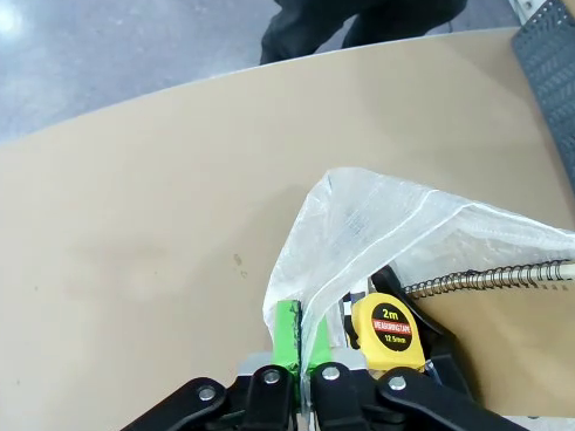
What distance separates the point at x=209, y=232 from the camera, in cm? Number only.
36.6
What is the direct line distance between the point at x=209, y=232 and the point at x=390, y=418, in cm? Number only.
28.8
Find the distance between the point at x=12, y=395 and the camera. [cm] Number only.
32.1
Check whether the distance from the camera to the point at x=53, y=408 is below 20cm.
no
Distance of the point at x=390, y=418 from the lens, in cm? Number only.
9.6
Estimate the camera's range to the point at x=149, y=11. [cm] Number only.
134.5
